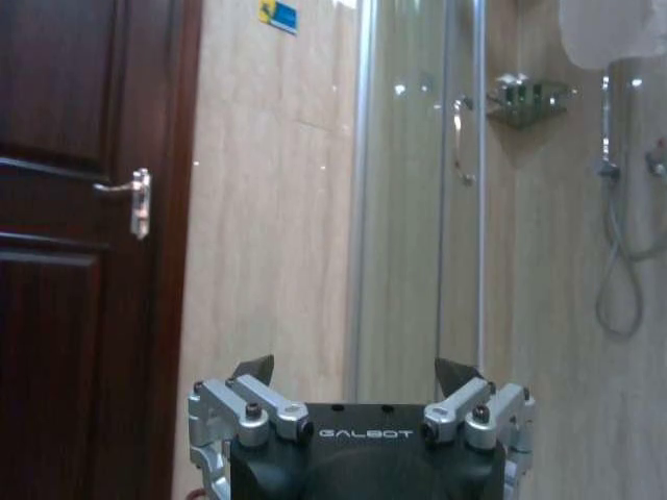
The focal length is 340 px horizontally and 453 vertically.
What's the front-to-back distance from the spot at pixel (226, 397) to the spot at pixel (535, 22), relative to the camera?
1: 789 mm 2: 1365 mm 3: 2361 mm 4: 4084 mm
2
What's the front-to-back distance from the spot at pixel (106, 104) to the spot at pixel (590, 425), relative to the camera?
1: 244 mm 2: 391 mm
1
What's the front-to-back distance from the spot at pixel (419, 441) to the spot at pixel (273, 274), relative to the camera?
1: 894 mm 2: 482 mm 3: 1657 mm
1
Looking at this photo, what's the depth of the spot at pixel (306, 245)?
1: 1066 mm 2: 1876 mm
1
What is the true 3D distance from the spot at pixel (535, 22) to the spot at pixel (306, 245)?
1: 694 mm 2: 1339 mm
2
